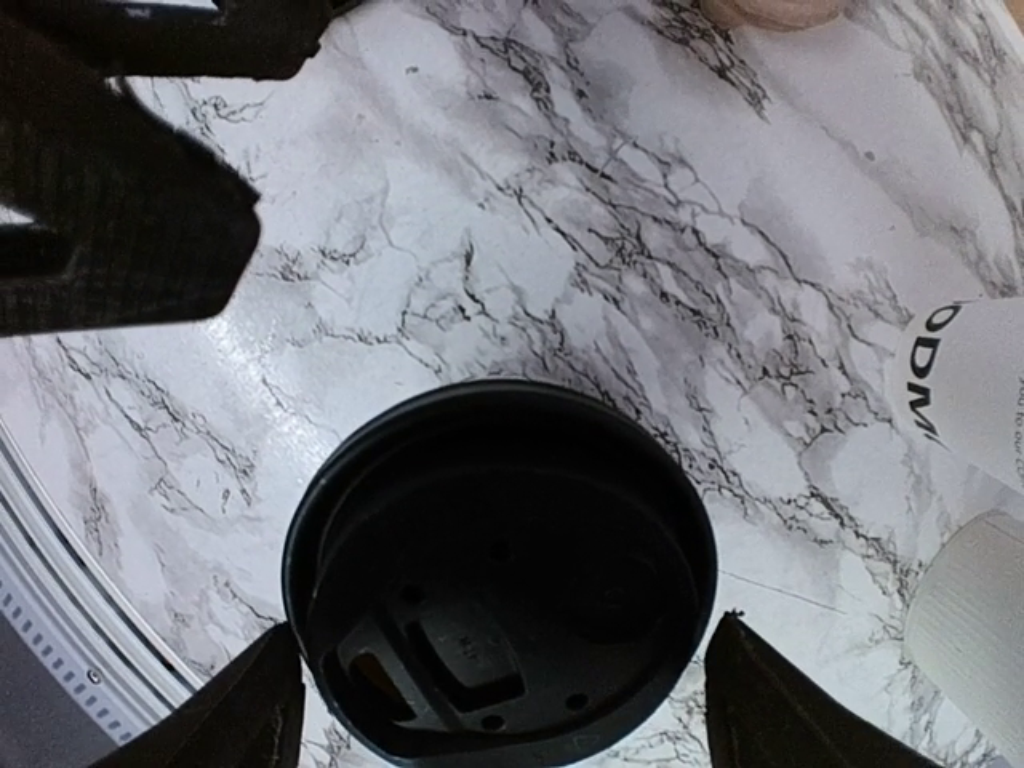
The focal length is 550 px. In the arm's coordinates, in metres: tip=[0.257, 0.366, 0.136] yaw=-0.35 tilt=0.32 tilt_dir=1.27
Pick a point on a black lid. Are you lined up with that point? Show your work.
Black lid: pixel (500, 551)
Going straight down, the gripper lands at: (505, 659)
Error right in the image: about -0.002 m
Error up in the image: about 0.025 m
Image right, in the arm's axes = (cos(yaw), sin(yaw)) = (cos(-0.35), sin(-0.35)) = (0.939, -0.343)
Image up, in the arm's axes = (-sin(yaw), cos(yaw)) = (0.343, 0.939)
Move = error right * image right + error up * image up = -0.002 * (0.939, -0.343) + 0.025 * (0.343, 0.939) = (0.007, 0.024) m
Goal = tip + move = (0.257, 0.366) + (0.007, 0.024) = (0.264, 0.390) m
Length of the move = sqrt(0.007^2 + 0.024^2) = 0.025 m
Lined up (within 0.02 m)? 0.025 >= 0.02, so no
